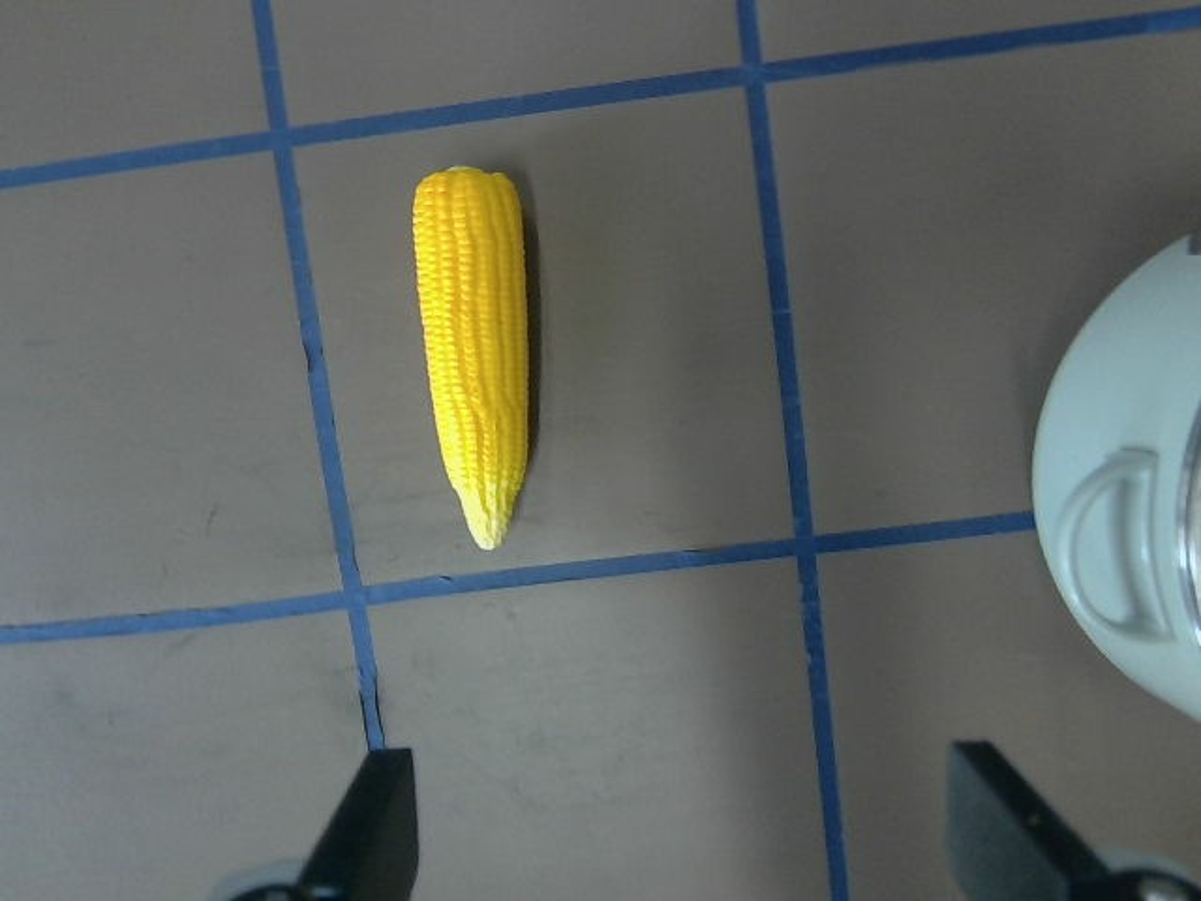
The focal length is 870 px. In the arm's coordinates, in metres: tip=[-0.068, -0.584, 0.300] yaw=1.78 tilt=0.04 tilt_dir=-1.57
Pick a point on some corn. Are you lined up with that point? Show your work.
Corn: pixel (470, 248)
Spot straight below the gripper: (653, 509)
Error right in the picture ≈ -0.085 m
Error up in the picture ≈ 0.128 m
Picture right, in the arm's axes = (cos(yaw), sin(yaw)) = (cos(1.78), sin(1.78)) = (-0.208, 0.978)
Picture up, in the arm's axes = (-sin(yaw), cos(yaw)) = (-0.978, -0.208)
Move = error right × picture right + error up × picture up = -0.085 × (-0.208, 0.978) + 0.128 × (-0.978, -0.208) = (-0.108, -0.110) m
Goal = tip + move = (-0.068, -0.584) + (-0.108, -0.110) = (-0.176, -0.694) m
Distance to move = √((-0.108)² + (-0.110)²) = 0.154 m
Lined up (within 0.02 m)? 0.154 ≥ 0.02, so no
